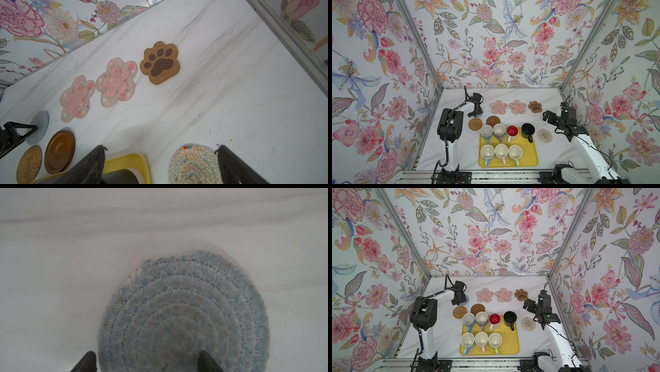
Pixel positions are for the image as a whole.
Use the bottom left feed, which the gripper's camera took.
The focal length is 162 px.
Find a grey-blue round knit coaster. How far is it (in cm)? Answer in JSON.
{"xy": [183, 319], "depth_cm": 10.4}
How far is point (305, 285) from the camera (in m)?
0.101
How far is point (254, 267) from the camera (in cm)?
10.3
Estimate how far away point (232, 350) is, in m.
0.102
